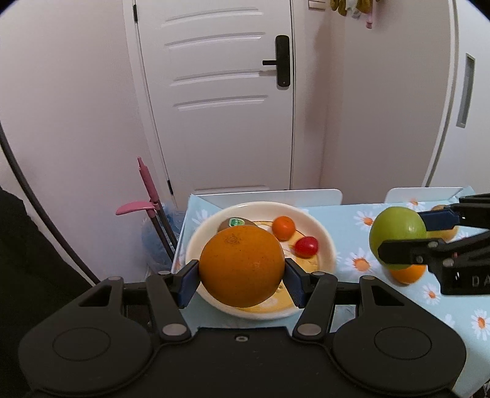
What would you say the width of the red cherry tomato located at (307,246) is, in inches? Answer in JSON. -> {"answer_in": 1.4}
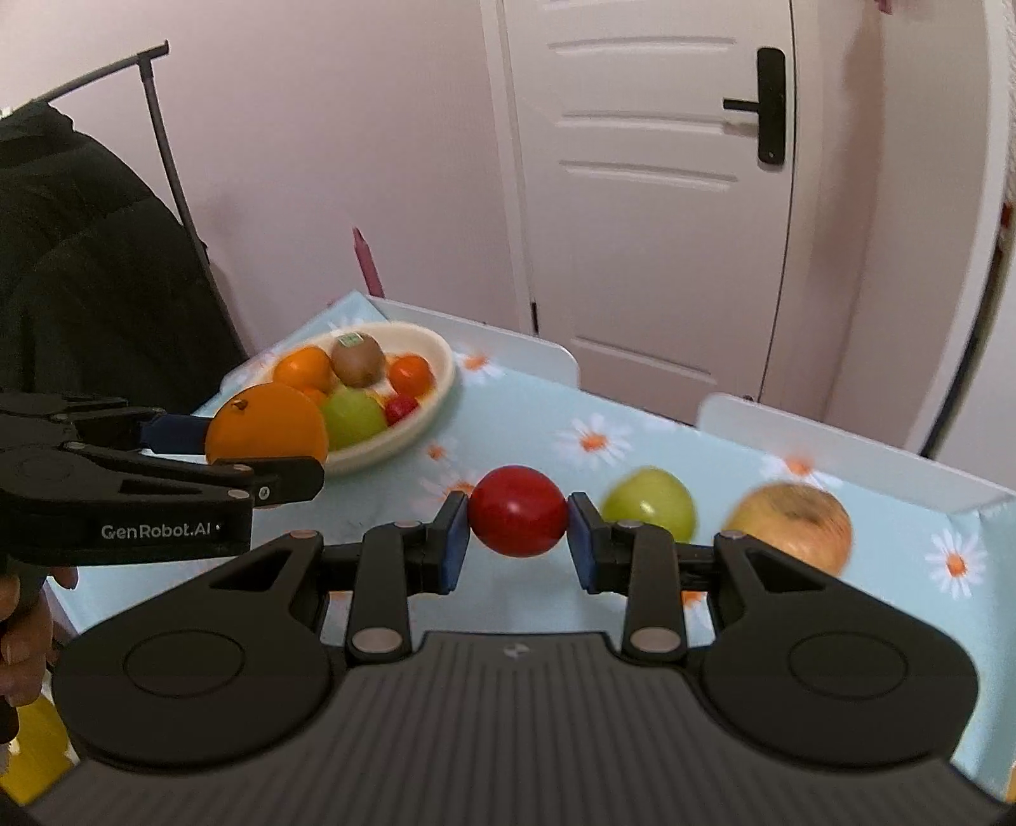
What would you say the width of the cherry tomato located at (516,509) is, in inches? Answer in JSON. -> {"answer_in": 1.2}
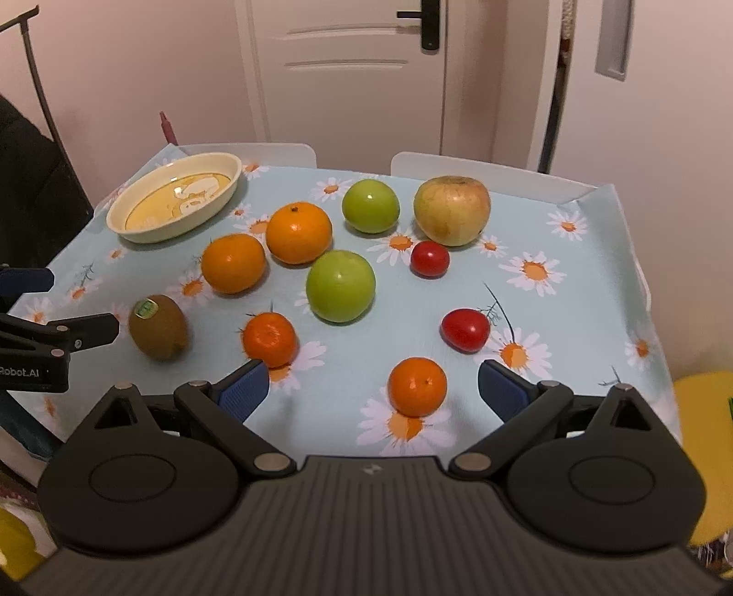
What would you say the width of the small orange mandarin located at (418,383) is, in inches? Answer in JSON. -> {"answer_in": 1.4}
